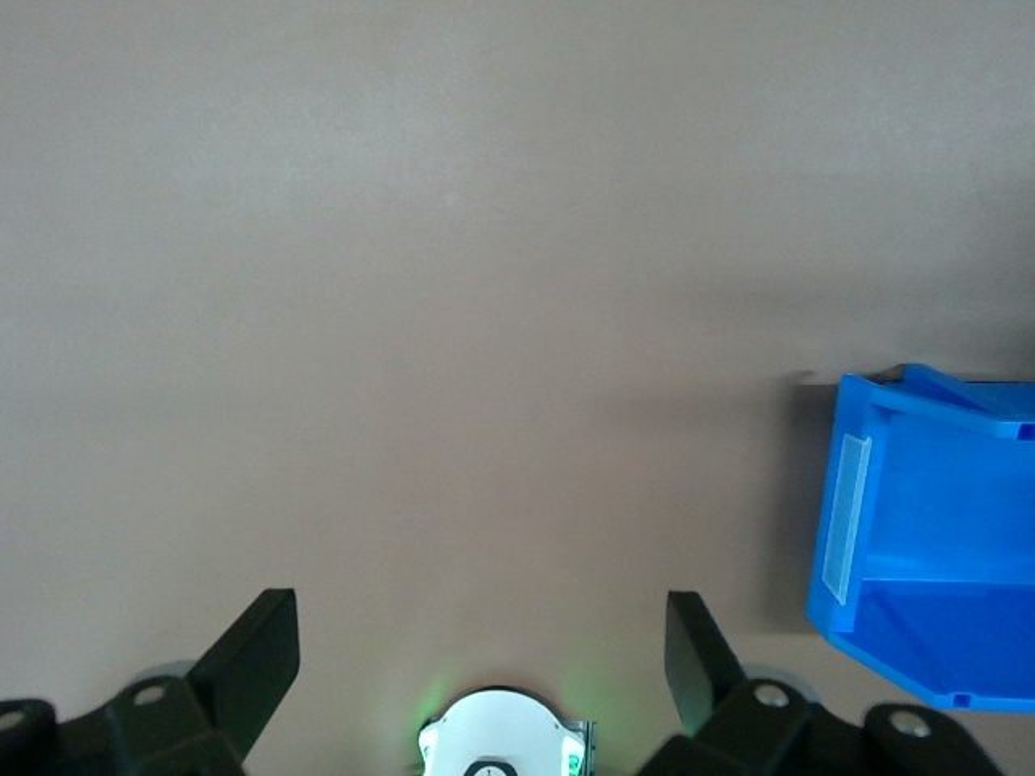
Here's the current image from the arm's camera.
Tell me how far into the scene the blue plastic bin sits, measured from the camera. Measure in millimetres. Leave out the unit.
614

